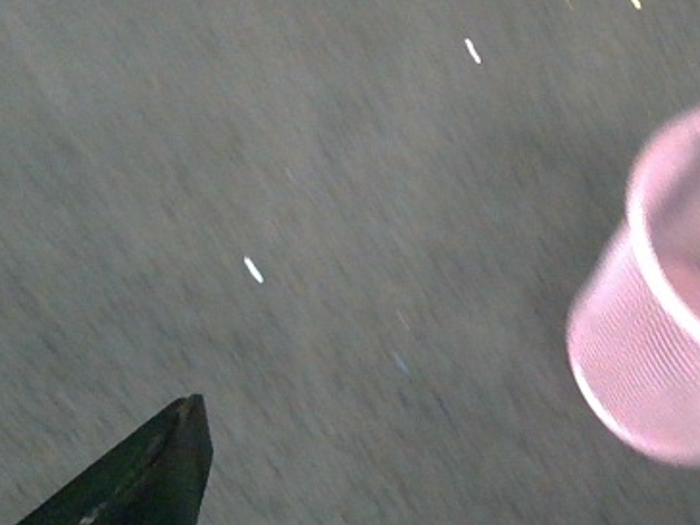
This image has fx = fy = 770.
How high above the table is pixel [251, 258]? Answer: 0.0 in
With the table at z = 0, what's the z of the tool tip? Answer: 6.6 in
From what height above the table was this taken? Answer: 10.5 in
